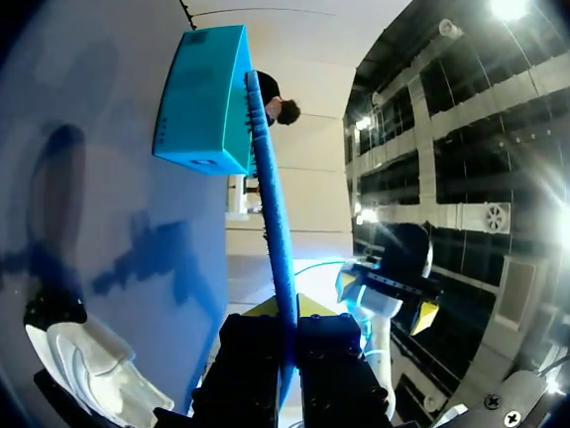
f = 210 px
How far is point (295,253) from me, looking through this camera? Tell me briefly.
Looks like 88.7 inches.
At what distance from the camera does point (121,195) appear? Answer in a sentence.
Point (121,195) sits about 9.4 inches away.
Give me the depth of point (431,215). Answer in a sentence.
It's about 143.7 inches away.
Estimate how far from the lens point (175,119) is. Answer in a sentence.
It's about 12.3 inches away.
Point (314,92) vs point (206,187), which is nearer the lens? Tell me briefly.
Point (206,187).
